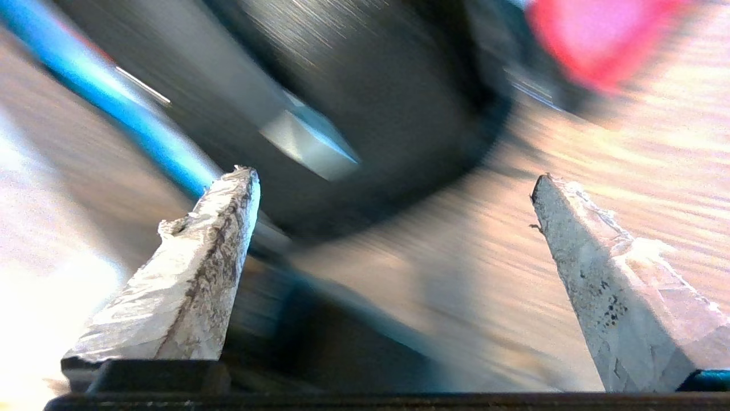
farther from viewpoint the point at [502, 242] vs the point at [0, 261]: the point at [0, 261]
camera depth of the point at [512, 250]: 41.5 cm
the point at [429, 242] depth (from camera): 44.2 cm
which nearer the point at [617, 89] or the point at [90, 137]: the point at [617, 89]
viewer distance to the point at [69, 190]: 58.1 cm
3D dist the point at [429, 242] to the point at [0, 261]: 98.9 cm
